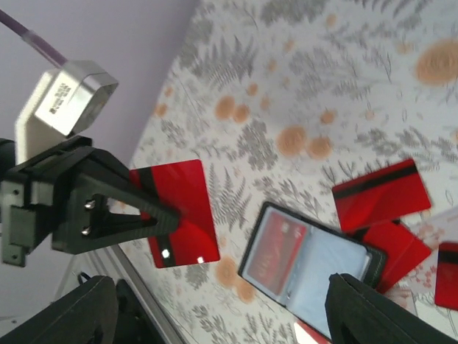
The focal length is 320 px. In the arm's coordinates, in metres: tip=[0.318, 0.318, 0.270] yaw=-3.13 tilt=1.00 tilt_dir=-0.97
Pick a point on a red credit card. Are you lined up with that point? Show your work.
Red credit card: at (385, 194)
Spot straight below the gripper: (422, 290)
Offset right in the image ≈ -0.015 m
Offset up in the image ≈ 0.090 m
Image right, in the arm's axes = (cos(yaw), sin(yaw)) = (cos(-3.13), sin(-3.13)) = (-1.000, -0.012)
Image up, in the arm's axes = (-sin(yaw), cos(yaw)) = (0.012, -1.000)
Move = offset right × image right + offset up × image up = -0.015 × (-1.000, -0.012) + 0.090 × (0.012, -1.000) = (0.016, -0.090) m
Target = tip + move = (0.318, 0.318) + (0.016, -0.090) = (0.334, 0.228) m
Length of the move = √(0.016² + (-0.090)²) = 0.091 m
Lined up (within 0.02 m)? 0.091 ≥ 0.02, so no
